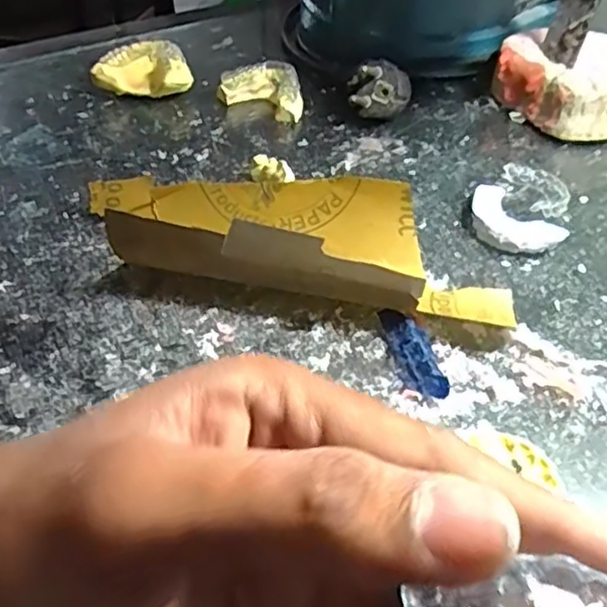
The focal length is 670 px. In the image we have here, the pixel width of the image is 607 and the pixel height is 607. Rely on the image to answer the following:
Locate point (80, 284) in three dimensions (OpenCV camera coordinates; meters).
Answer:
(-0.106, -0.009, 0.318)

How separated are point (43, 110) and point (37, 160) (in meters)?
0.06

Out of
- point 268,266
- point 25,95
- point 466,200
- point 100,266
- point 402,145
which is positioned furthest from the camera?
point 25,95

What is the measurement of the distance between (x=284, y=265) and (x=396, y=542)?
0.595 ft

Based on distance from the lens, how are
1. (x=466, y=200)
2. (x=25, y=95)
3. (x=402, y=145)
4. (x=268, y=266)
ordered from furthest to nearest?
(x=25, y=95)
(x=402, y=145)
(x=466, y=200)
(x=268, y=266)

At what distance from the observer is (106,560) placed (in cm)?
11.6

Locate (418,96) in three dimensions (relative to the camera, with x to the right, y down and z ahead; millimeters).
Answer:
(80, -144, 457)

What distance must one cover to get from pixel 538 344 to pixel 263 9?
411mm

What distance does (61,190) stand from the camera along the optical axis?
369 mm

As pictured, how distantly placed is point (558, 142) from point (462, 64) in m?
0.09

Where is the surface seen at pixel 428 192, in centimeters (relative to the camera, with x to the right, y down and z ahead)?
(7.2, -6.4, 37.7)

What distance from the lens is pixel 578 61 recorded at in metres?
0.41

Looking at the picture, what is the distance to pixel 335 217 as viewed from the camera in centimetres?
33.2

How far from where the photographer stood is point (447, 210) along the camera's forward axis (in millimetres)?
365

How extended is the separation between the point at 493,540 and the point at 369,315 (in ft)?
0.65

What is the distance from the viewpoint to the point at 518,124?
0.43m

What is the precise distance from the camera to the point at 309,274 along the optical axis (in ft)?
0.93

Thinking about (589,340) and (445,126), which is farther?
(445,126)

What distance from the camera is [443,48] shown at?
1.507 feet

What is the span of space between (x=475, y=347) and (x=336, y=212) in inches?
3.74

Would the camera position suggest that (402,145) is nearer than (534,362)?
No

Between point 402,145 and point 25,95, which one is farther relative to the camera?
point 25,95

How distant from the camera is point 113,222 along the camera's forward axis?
288 millimetres
